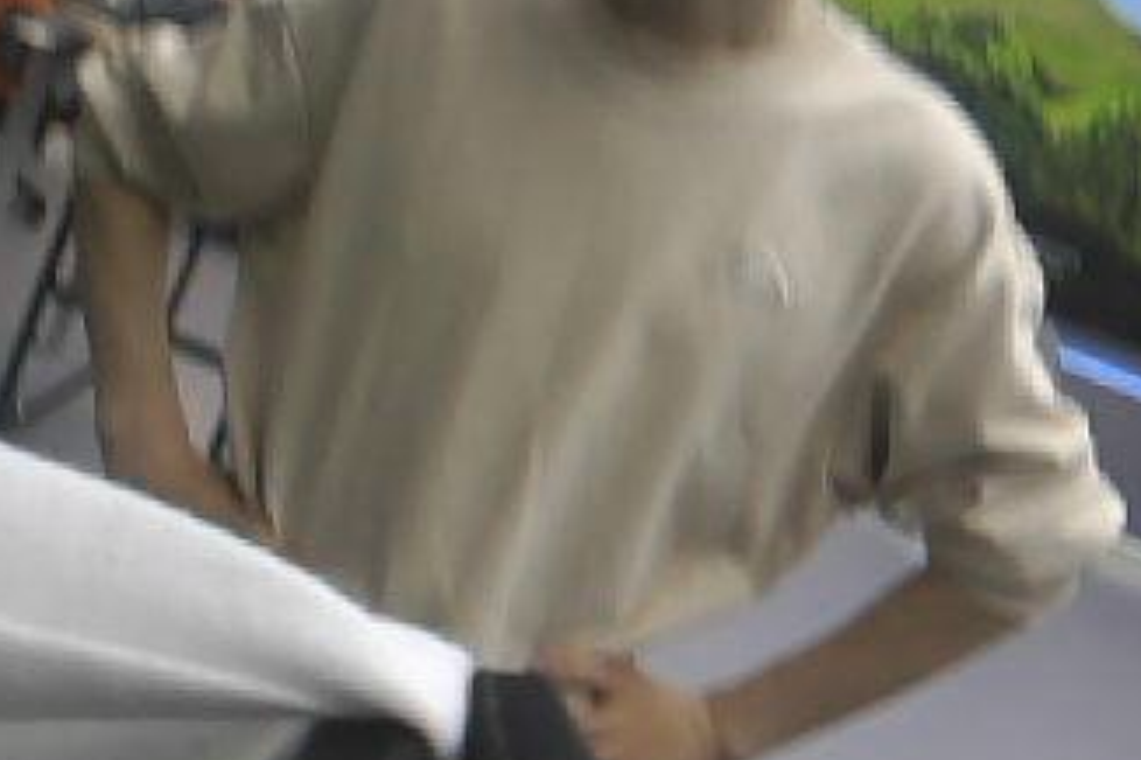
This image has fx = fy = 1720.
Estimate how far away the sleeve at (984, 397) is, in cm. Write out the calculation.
Real size ≈ 10.9 cm
Edge pixels: (866, 439), (1051, 374)
Size in the image = √((1051 − 866)² + (439 − 374)²) = 196 px
Distance from the camera = focal length × real size / size in the image = 1720 × 10.9 / 196 = 95.7 cm
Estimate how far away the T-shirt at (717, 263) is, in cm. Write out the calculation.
Real size ≈ 47.7 cm
Edge pixels: (247, 482), (981, 142)
Size in the image = √((981 − 247)² + (482 − 142)²) = 809 px
Distance from the camera = focal length × real size / size in the image = 1720 × 47.7 / 809 = 101.4 cm
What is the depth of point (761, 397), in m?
0.985
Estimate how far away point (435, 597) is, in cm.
100.8
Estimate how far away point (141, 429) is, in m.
1.079
